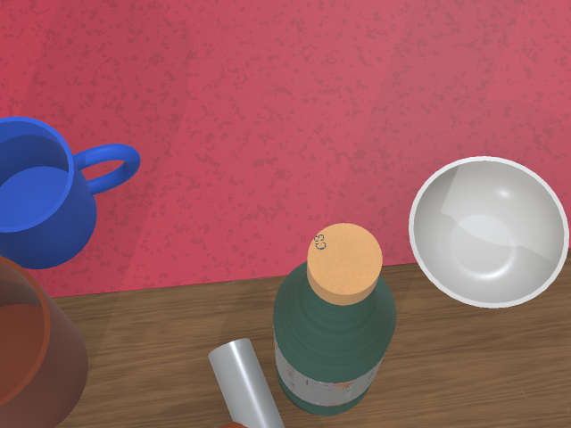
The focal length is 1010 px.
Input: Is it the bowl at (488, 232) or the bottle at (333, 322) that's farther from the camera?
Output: the bowl
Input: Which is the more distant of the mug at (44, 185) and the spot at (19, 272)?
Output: the mug at (44, 185)
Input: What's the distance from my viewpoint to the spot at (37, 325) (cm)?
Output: approx. 62.7 centimetres
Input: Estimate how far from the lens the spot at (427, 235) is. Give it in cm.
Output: approx. 63.9 centimetres
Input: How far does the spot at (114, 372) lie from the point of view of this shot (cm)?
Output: approx. 62.3 centimetres
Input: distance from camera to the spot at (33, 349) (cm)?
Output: approx. 62.2 centimetres
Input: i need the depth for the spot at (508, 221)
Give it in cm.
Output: approx. 64.9 centimetres
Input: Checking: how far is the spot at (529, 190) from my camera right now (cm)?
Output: approx. 63.9 centimetres
